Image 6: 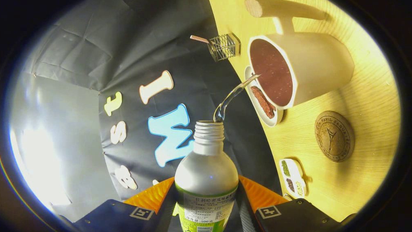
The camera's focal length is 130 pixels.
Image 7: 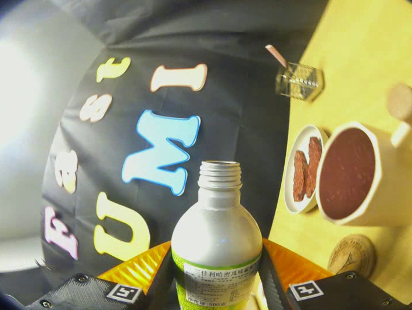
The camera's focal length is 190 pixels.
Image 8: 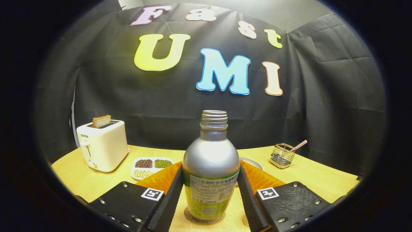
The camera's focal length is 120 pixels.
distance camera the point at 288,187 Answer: Around 6.2 centimetres
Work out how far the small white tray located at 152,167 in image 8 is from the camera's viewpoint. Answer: Around 34.3 centimetres
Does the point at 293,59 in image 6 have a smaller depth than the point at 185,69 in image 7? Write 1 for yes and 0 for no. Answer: 1
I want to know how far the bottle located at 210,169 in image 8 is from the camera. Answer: Around 9.8 centimetres
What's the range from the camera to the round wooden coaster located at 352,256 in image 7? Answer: Around 14.1 centimetres
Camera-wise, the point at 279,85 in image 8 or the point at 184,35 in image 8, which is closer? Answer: The point at 184,35 in image 8
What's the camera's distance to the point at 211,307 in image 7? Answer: Around 9.3 centimetres
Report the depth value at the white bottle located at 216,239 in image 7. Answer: Around 9.9 centimetres
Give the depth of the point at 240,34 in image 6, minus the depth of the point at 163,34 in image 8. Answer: -14.9 centimetres
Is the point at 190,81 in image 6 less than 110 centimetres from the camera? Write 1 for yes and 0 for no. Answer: 1
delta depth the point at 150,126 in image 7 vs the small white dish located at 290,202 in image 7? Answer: Around 35.6 centimetres
